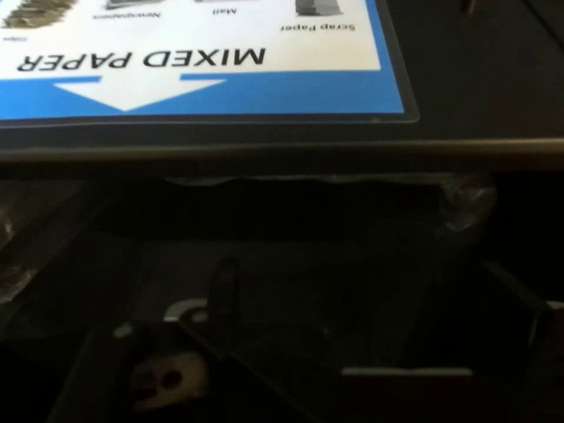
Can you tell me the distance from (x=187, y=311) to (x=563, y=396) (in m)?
0.085

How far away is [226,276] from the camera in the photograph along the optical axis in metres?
0.139

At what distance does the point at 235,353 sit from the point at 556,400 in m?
0.061

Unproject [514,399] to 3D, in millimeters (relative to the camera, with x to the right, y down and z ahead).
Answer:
(44, 36, 82)

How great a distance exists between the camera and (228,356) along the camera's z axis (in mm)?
92

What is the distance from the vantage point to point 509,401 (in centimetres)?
8.4

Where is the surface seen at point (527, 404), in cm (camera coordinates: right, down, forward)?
(4.4, 3.4, 7.7)

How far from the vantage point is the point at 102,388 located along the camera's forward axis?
0.087m

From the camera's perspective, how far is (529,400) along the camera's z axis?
0.078 meters

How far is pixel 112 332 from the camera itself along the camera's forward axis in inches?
4.12

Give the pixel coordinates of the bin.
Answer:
(467,203)

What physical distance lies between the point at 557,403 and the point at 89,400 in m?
0.087

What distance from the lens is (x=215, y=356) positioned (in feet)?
0.314

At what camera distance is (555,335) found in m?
0.106
